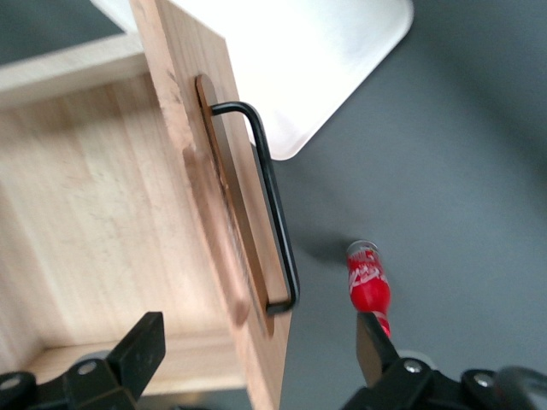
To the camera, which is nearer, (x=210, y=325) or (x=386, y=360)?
(x=386, y=360)

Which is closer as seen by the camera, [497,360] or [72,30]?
[72,30]

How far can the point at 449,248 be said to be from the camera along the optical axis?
1.655 feet

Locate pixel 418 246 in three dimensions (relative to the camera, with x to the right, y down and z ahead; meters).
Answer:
(0.218, 0.064, 0.511)

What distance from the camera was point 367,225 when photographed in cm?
51.2

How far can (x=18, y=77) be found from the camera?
23.0cm

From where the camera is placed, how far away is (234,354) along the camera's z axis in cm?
30.8

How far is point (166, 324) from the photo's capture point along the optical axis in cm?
35.3

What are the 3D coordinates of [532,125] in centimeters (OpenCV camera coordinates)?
(33.7, -10.5, 43.1)

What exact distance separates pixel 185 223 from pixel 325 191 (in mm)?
251

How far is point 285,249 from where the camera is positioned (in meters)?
0.236

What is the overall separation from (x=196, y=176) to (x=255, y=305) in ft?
0.364

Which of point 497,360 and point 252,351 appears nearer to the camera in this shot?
point 252,351

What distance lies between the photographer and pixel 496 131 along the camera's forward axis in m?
0.440

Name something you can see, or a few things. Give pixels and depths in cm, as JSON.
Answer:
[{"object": "red-and-white cylinder", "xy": [367, 287], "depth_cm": 41.1}, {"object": "panel", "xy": [185, 128], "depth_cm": 18.6}, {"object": "handle", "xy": [279, 214], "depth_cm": 22.9}]

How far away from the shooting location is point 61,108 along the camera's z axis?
29.3 centimetres

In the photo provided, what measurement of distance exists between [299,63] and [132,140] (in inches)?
10.24

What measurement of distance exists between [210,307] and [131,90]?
0.219 m
